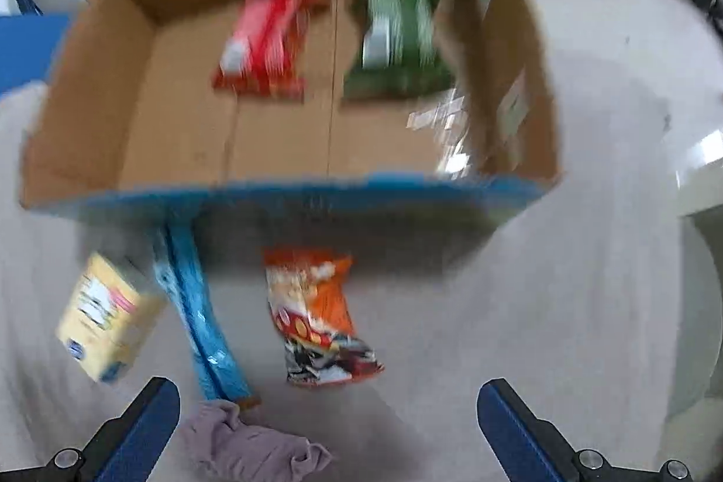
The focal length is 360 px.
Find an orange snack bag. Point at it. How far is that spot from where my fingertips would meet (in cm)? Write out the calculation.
Where the fingertips would meet: pixel (332, 375), depth: about 12.9 cm
Orange snack bag: pixel (316, 317), depth: about 21.7 cm
Ahead = object depth - fingertip depth = 21.7 - 12.9 = 8.8 cm
Right of the fingertips: about -0.9 cm
Down from the fingertips: about -1.2 cm
Straight-line distance = sqrt(ahead^2 + right^2 + down^2) = sqrt(8.8^2 + (-0.9)^2 + (-1.2)^2) = 8.9 cm
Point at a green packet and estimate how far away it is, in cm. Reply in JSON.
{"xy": [398, 45], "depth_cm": 20.6}
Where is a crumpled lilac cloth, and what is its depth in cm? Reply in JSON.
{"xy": [254, 448], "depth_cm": 22.0}
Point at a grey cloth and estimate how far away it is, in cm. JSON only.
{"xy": [535, 320], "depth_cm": 20.2}
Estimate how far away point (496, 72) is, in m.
0.183
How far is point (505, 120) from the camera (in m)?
0.181
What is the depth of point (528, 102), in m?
0.148
